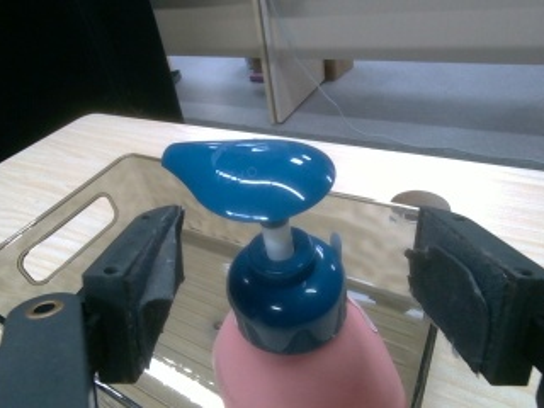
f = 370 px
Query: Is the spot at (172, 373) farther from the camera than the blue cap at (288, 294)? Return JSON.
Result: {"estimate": true}
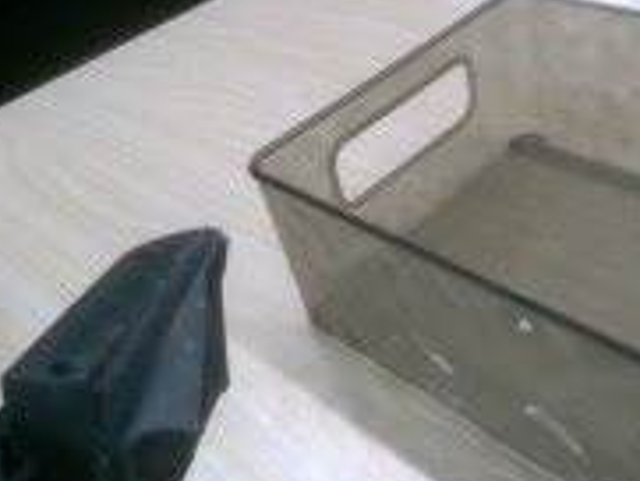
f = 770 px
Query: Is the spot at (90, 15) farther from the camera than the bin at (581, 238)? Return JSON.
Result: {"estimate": true}
